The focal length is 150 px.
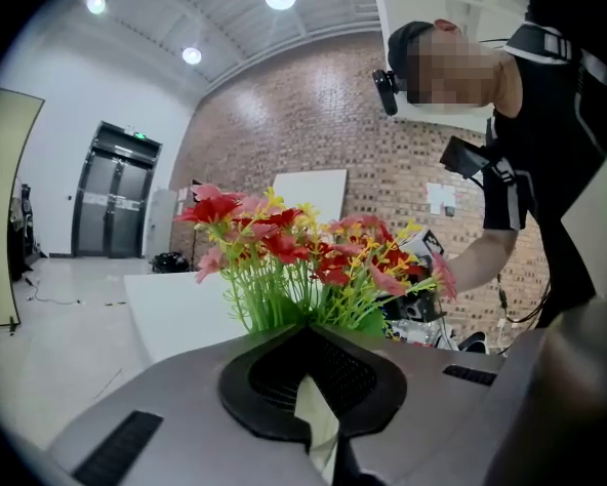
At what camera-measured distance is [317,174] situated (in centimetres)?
166.1

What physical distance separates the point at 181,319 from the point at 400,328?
1549mm

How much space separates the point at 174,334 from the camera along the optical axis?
0.185 meters

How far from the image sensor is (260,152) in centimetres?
214.1

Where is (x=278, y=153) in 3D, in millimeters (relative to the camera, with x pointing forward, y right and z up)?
(1998, -353, 1262)

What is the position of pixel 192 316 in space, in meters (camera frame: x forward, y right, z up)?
(0.250, -0.219, -0.144)

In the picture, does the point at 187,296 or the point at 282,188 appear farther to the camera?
the point at 282,188

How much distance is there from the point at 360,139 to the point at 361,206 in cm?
82.4

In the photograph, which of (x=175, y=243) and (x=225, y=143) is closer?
(x=225, y=143)

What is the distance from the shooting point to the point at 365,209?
4.931ft

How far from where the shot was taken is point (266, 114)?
2.199m

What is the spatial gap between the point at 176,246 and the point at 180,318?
12.992 feet

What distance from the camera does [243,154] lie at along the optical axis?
2.300 m

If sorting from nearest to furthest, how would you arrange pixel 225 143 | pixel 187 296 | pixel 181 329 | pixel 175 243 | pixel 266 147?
pixel 181 329
pixel 187 296
pixel 266 147
pixel 225 143
pixel 175 243

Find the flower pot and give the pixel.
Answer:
(316,422)

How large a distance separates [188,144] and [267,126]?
308.5 cm

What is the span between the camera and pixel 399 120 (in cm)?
136.8

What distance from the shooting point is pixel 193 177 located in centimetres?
297.2
